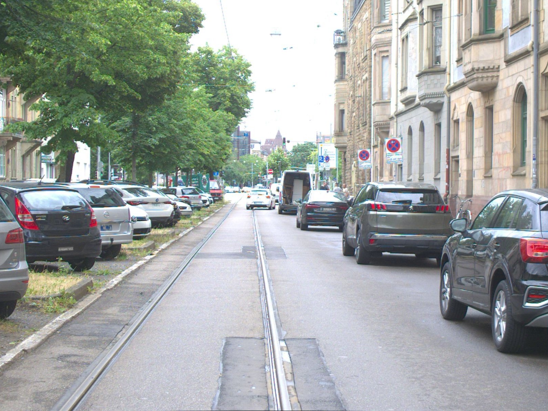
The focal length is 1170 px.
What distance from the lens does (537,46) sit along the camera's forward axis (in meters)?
27.2

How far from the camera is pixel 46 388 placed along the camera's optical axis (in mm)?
8524

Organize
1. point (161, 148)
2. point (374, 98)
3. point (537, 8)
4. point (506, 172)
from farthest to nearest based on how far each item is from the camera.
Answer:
point (374, 98) > point (161, 148) > point (506, 172) > point (537, 8)

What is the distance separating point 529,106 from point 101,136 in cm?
1074

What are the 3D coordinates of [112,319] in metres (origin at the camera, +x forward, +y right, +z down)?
(12.90, -1.78, 1.25)

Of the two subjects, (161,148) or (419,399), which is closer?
(419,399)

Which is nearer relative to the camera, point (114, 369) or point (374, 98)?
point (114, 369)

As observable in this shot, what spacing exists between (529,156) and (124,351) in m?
20.6

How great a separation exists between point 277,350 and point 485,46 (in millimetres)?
22505

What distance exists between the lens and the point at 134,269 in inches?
768

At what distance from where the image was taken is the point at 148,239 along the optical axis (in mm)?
26413

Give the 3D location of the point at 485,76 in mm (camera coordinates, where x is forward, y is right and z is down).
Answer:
(31851, 5717, -3474)

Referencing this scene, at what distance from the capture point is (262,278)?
60.7ft

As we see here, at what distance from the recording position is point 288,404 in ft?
26.6

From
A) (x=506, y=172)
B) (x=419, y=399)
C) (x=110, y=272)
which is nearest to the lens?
(x=419, y=399)

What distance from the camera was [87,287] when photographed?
14.6 meters

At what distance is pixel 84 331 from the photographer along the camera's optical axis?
11.9 metres

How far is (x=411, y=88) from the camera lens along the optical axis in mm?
49302

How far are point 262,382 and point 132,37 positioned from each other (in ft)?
62.2

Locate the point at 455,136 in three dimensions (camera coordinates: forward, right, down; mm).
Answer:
(39949, 6156, -2346)

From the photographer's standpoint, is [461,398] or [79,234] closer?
[461,398]

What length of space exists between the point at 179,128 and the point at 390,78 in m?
11.6

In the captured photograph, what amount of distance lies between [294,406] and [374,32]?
60.1 metres
